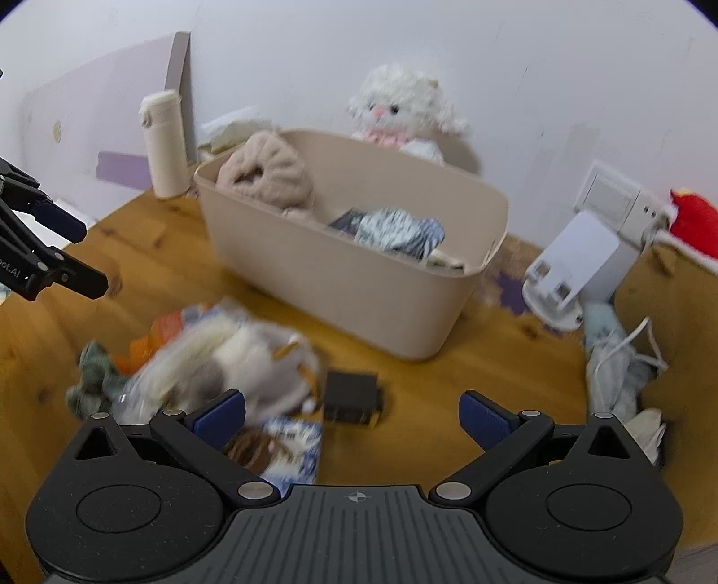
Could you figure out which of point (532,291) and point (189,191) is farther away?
Point (189,191) is further.
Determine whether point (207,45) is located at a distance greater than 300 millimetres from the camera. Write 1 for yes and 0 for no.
1
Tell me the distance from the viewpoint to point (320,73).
That's 432 millimetres.
